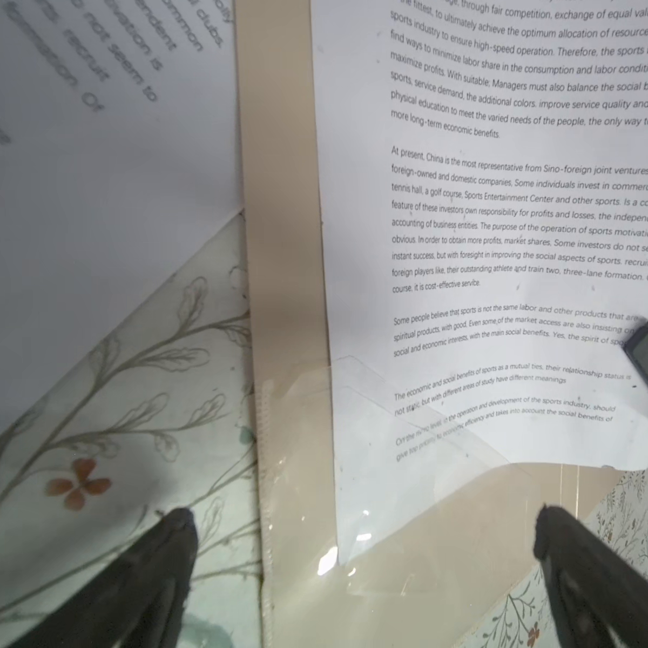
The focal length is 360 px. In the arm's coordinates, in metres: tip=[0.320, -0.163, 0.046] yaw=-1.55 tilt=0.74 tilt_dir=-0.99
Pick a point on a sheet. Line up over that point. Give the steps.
Sheet: at (548, 144)
Spot straight below the gripper: (293, 466)
Offset right in the picture ~ 0.120 m
Offset up in the picture ~ 0.121 m
Picture right, in the arm's axes = (cos(yaw), sin(yaw)) = (cos(-1.55), sin(-1.55)) = (0.021, -1.000)
Picture up, in the arm's axes = (-sin(yaw), cos(yaw)) = (1.000, 0.021)
Move = offset right * picture right + offset up * picture up = 0.120 * (0.021, -1.000) + 0.121 * (1.000, 0.021) = (0.124, -0.117) m
Target = tip + move = (0.320, -0.163) + (0.124, -0.117) = (0.444, -0.280) m
Length of the move = sqrt(0.124**2 + (-0.117)**2) = 0.170 m
Lined up already (within 0.02 m)? 0.170 >= 0.02, so no
